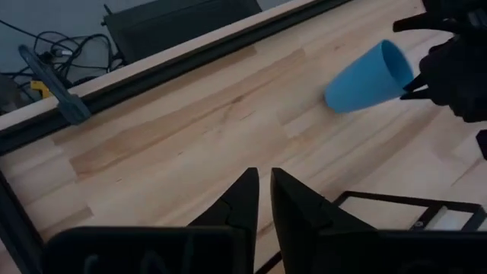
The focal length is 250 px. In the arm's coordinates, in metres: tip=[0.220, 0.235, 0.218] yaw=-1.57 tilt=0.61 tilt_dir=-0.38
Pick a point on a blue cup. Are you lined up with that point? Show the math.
Blue cup: at (370, 82)
Going straight down, the gripper lands at: (208, 189)
Error right in the picture ≈ 0.194 m
Error up in the picture ≈ 0.135 m
Picture right, in the arm's axes = (cos(yaw), sin(yaw)) = (cos(-1.57), sin(-1.57)) = (0.001, -1.000)
Picture up, in the arm's axes = (-sin(yaw), cos(yaw)) = (1.000, 0.001)
Move = error right × picture right + error up × picture up = 0.194 × (0.001, -1.000) + 0.135 × (1.000, 0.001) = (0.135, -0.194) m
New position = tip + move = (0.220, 0.235) + (0.135, -0.194) = (0.355, 0.041) m
Distance to move = √(0.135² + (-0.194)²) = 0.236 m
Lined up (within 0.02 m)? 0.236 ≥ 0.02, so no
